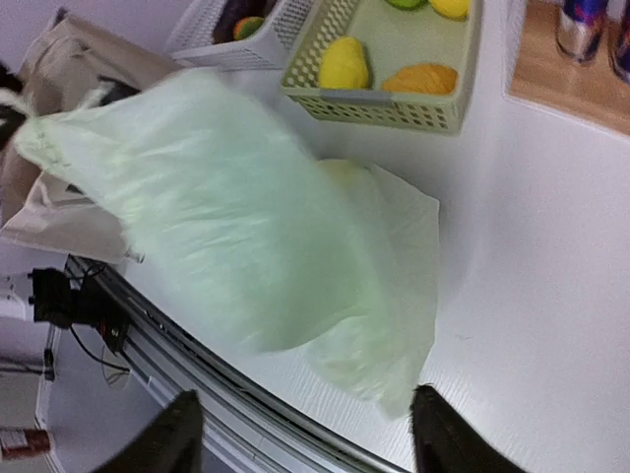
Input: Which horizontal and vertical shift centers the end effector on the bag near (30, 194)?
a) right 29.4cm; up 0.6cm
b) left 29.4cm; up 0.6cm
Output: b) left 29.4cm; up 0.6cm
Input: How far should the end effector advance along its axis to be level with the bag near (30, 194)?
a) 41.5cm
b) 21.0cm
c) 10.6cm
d) 82.1cm
Output: b) 21.0cm
